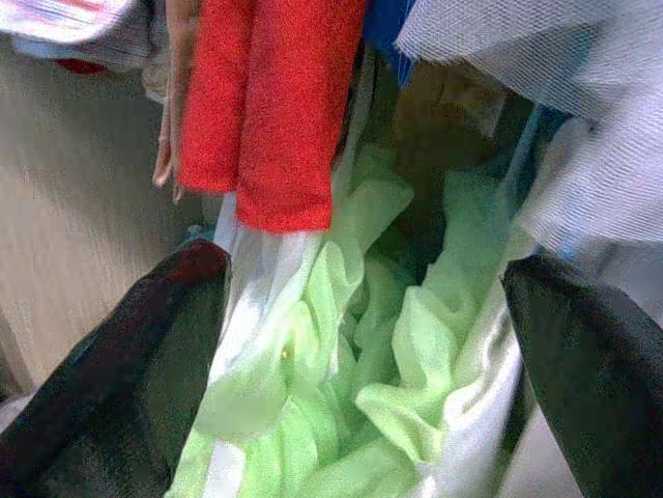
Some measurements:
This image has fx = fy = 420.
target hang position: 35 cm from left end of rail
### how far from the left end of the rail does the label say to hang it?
The label says 35 cm from the left end of the rail.

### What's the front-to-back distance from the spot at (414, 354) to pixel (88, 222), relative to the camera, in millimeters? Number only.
317

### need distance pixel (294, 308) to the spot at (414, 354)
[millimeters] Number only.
69

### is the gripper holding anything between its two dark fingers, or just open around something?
open around hanging fabric

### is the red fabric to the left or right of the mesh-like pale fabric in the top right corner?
left

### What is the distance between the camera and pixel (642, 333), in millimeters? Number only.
64

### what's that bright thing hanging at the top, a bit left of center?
red fabric

